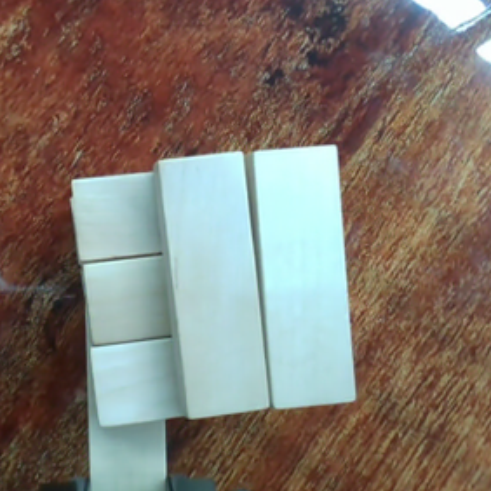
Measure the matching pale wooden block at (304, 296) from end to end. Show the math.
Actual size ≈ 7.4 cm
Opposite edges: (291, 150), (314, 405)
Apparent size = sqrt((314 - 291)^2 + (405 - 150)^2) = 256 px
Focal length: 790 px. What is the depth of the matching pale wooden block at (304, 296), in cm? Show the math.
Distance = focal length * actual size / apparent size = 790 * 7.4 / 256 = 22.8 cm
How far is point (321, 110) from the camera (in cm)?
33.5
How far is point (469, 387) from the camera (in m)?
0.342
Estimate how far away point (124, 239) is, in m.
0.240
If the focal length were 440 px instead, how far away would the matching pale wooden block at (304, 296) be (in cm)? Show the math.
Distance = focal length * actual size / apparent size = 440 * 7.4 / 256 = 12.7 cm
